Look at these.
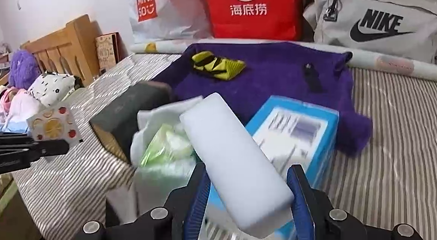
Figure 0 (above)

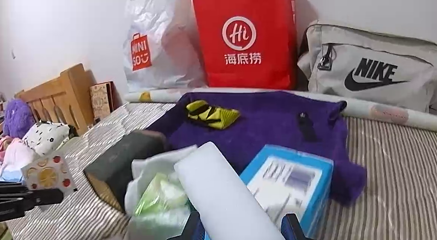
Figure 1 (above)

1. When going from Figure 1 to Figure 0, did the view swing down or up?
Down
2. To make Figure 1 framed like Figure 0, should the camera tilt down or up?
Down
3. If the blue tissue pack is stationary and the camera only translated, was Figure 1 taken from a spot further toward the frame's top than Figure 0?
Yes
